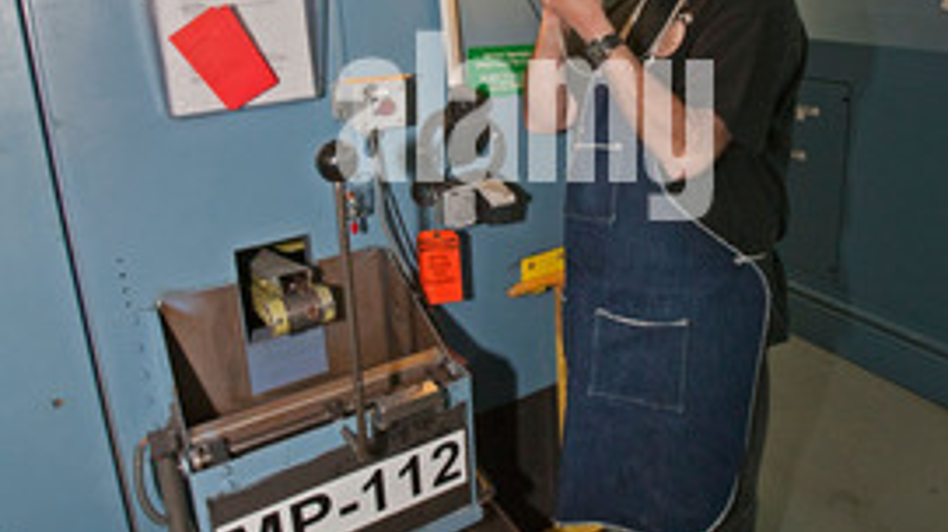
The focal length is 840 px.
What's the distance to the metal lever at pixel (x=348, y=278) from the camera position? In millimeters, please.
1305
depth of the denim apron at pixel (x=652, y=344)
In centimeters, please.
147.2
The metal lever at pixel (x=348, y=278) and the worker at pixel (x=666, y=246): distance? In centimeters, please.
53.4
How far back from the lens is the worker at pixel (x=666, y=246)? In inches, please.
56.7
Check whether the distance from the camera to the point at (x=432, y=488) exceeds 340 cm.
no
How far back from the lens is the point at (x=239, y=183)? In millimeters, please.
1363
